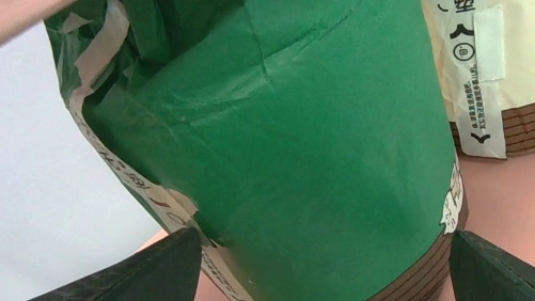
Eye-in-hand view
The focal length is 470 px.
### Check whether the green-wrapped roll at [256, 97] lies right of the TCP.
no

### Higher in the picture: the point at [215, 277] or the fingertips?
the fingertips

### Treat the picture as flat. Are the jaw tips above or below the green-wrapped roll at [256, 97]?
below

